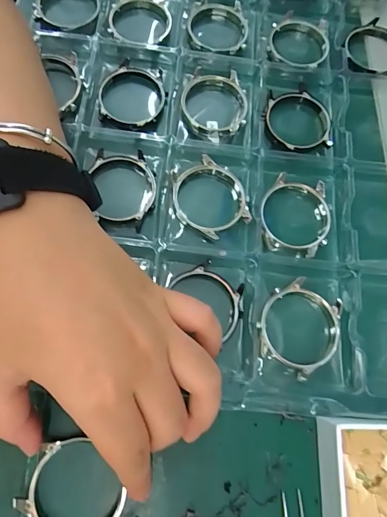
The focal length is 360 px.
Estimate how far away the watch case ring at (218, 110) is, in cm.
25.3
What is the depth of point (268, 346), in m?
0.205
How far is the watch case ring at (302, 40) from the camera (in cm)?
27.2
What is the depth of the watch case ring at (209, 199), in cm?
23.1
